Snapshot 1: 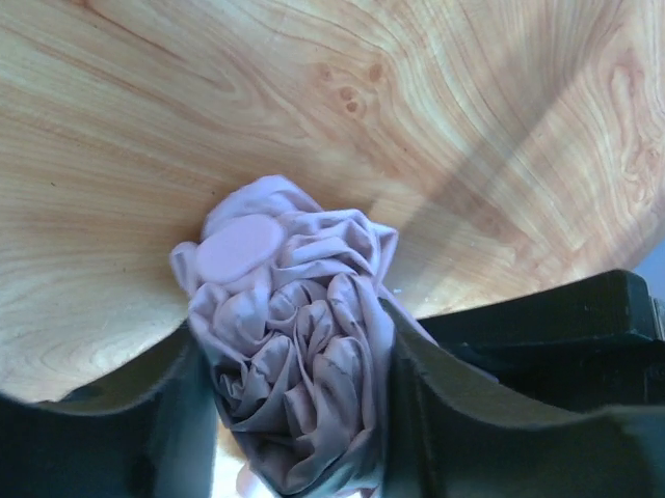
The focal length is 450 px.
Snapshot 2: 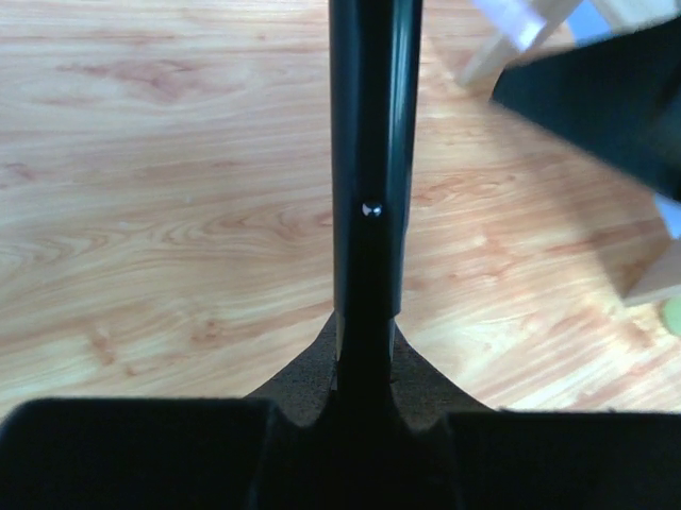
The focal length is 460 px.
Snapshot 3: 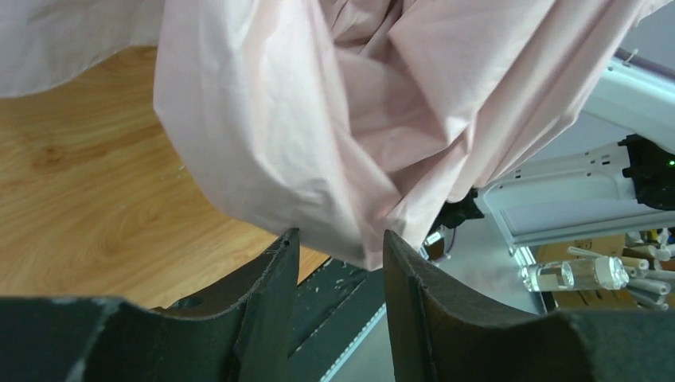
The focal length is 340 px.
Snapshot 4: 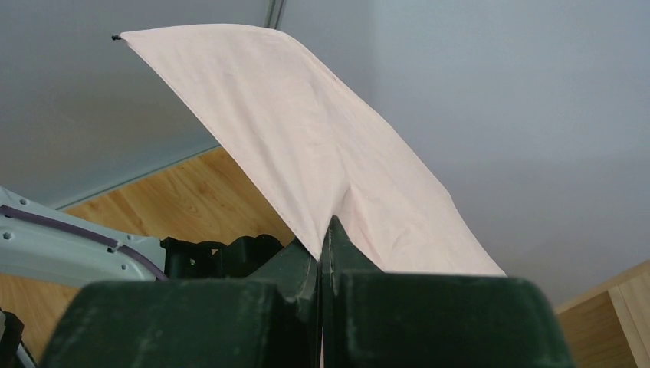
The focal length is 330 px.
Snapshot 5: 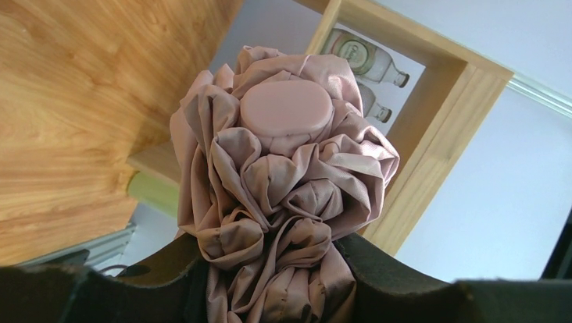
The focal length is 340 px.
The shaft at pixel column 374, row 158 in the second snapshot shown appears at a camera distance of 76 mm.
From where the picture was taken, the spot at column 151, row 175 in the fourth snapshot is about 836 mm away.
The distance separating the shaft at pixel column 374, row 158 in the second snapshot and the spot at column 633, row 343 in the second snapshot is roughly 653 mm.
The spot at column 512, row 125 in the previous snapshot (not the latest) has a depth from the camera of 644 mm.
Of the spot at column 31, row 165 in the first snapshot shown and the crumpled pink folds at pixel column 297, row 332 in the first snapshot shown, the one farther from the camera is the crumpled pink folds at pixel column 297, row 332 in the first snapshot shown.
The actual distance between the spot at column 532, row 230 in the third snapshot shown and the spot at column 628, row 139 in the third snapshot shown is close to 476 mm.
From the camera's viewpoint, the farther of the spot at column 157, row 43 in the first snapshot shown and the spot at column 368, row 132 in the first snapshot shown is the spot at column 368, row 132 in the first snapshot shown.
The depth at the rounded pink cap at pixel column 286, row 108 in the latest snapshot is 83 mm.
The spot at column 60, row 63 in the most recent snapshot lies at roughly 328 mm from the camera.
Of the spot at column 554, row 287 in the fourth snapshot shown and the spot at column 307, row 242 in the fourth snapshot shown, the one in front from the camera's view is the spot at column 307, row 242 in the fourth snapshot shown.
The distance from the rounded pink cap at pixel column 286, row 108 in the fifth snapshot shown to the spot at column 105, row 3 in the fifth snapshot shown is 361 mm.
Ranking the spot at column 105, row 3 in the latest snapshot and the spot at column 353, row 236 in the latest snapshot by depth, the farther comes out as the spot at column 105, row 3 in the latest snapshot.
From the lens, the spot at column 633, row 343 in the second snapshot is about 587 mm away.
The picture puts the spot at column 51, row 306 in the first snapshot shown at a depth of 110 mm.
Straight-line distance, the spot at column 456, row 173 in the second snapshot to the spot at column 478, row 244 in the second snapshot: 97 mm.
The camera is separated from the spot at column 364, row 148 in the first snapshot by 147 mm.
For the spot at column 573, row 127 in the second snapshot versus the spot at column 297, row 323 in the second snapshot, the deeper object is the spot at column 297, row 323 in the second snapshot.
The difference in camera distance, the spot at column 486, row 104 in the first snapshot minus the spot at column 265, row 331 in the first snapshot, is 65 mm.
